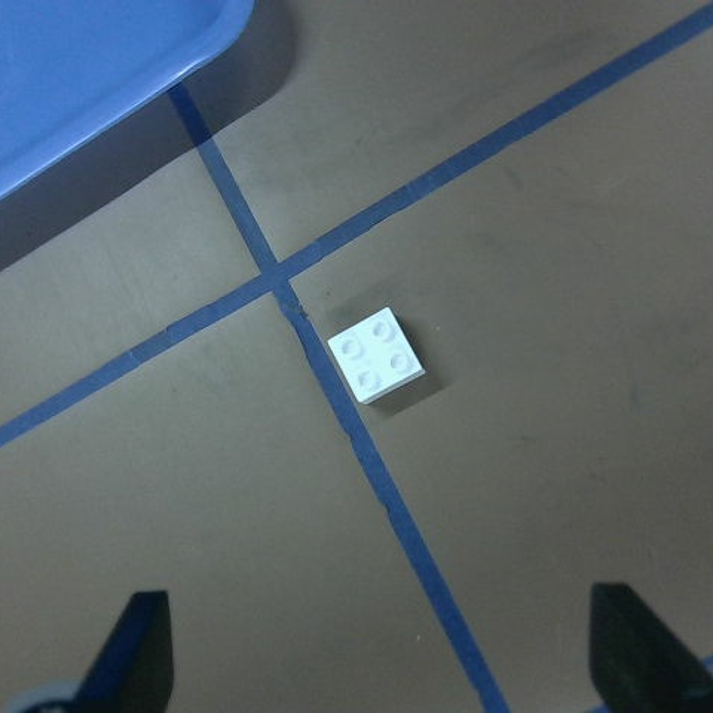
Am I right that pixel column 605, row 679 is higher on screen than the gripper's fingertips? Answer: No.
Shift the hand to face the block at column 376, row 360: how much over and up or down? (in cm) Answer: Right: 1.0 cm, up: 4.0 cm.
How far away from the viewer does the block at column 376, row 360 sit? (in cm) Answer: About 30.4 cm.
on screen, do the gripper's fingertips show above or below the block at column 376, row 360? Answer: Below.
